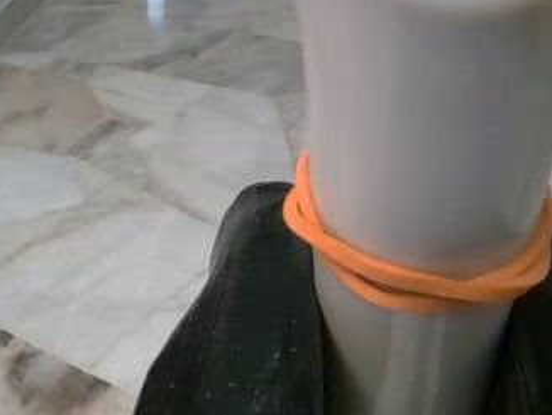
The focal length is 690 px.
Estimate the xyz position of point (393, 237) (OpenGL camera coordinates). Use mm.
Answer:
(10, -3, -60)

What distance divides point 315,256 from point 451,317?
0.014 metres

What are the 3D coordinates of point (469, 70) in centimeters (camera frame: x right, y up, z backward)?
(2.1, 1.5, -7.2)

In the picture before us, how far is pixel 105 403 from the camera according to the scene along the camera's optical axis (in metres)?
0.996

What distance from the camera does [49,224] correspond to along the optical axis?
51.44 inches

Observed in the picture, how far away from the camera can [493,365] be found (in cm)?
7.5

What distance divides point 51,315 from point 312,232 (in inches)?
44.75

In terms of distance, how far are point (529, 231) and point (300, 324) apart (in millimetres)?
23

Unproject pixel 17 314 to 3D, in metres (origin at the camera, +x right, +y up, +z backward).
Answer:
(-0.401, -0.165, -1.138)

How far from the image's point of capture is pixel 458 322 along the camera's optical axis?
0.063 meters

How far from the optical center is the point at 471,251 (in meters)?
0.060

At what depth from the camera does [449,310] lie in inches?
2.42

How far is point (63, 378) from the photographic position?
1036 millimetres

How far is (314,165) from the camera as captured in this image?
63mm

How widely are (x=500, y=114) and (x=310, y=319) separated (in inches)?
1.16

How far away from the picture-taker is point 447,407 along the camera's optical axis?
0.249ft
